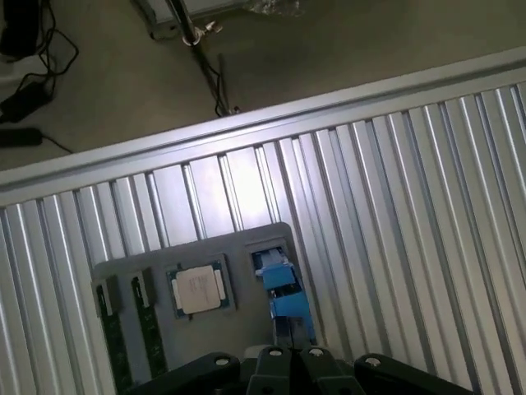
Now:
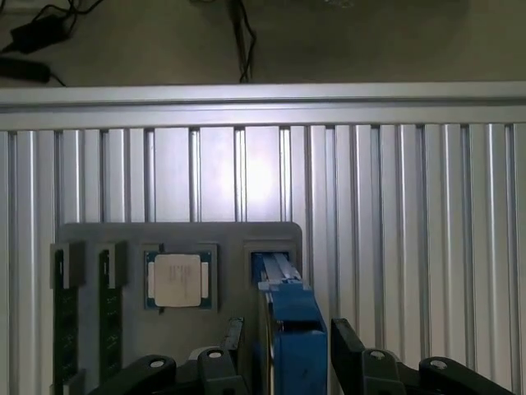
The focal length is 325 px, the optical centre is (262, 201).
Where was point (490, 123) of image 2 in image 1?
[425, 105]
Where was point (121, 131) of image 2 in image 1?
[126, 179]
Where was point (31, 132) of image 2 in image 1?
[54, 195]
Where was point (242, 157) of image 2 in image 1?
[229, 178]
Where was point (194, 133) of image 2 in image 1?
[186, 167]
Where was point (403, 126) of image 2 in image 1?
[354, 123]
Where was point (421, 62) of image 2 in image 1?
[380, 48]
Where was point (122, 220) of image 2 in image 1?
[143, 251]
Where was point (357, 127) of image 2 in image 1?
[317, 132]
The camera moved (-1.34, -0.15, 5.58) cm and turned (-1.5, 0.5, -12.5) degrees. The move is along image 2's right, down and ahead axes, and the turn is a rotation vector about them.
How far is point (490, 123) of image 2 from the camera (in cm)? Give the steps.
In image 1: (425, 105)
Lens distortion: small
Without the rotation = (425, 105) rotated by (1.5, -0.5, 12.5) degrees = (440, 134)
Parallax in x = 440 − 490 = -50 px
Pixels from centre = 440 − 262 = 178 px
Depth = (focal length × move right − pixels from centre × move ahead) ÷ parallax = (325 × (-1.34) − 178 × 5.58) ÷ (-50) = (-435.5 − 993.24) ÷ (-50) = -1428.74 ÷ (-50) = 28.6 cm
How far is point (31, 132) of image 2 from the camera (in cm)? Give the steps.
In image 1: (54, 195)
Lens distortion: small
Without the rotation = (54, 195) rotated by (1.5, -0.5, 12.5) degrees = (57, 141)
Parallax in x = 57 − 31 = 26 px
Pixels from centre = 57 − 262 = -205 px
Depth = (focal length × move right − pixels from centre × move ahead) ÷ parallax = (325 × (-1.34) − (-205) × 5.58) ÷ 26 = (-435.5 − (-1143.9)) ÷ 26 = 708.4 ÷ 26 = 27.2 cm
